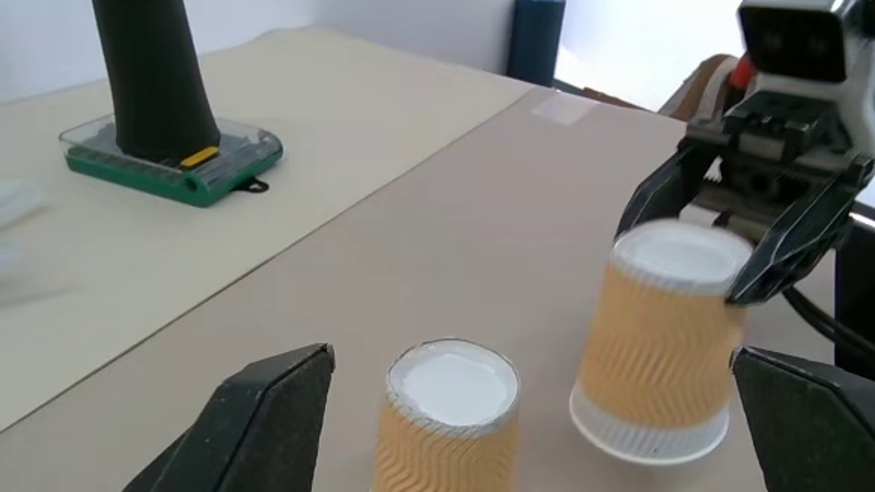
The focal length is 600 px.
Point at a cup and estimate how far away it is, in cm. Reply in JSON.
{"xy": [654, 385], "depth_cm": 25.8}
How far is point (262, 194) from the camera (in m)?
0.500
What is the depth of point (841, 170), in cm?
24.7
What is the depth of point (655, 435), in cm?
27.0
